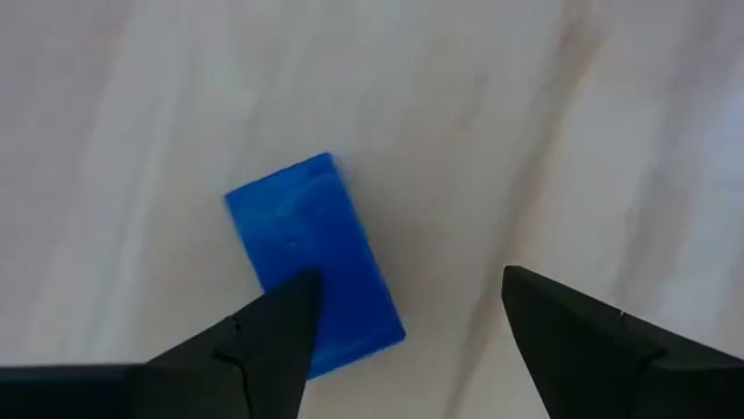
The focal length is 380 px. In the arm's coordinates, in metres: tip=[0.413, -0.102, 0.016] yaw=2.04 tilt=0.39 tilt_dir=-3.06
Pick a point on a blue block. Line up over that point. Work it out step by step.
Blue block: at (305, 238)
Spot straight below the gripper: (395, 269)
Gap right in the picture ≈ -0.029 m
Gap up in the picture ≈ 0.013 m
Picture right, in the arm's axes = (cos(yaw), sin(yaw)) = (cos(2.04), sin(2.04)) = (-0.452, 0.892)
Picture up, in the arm's axes = (-sin(yaw), cos(yaw)) = (-0.892, -0.452)
Move = gap right × picture right + gap up × picture up = -0.029 × (-0.452, 0.892) + 0.013 × (-0.892, -0.452) = (0.002, -0.032) m
Target = tip + move = (0.413, -0.102) + (0.002, -0.032) = (0.415, -0.134) m
Distance to move = √(0.002² + (-0.032)²) = 0.032 m
Lined up before the move (within 0.02 m)? 0.032 ≥ 0.02, so no
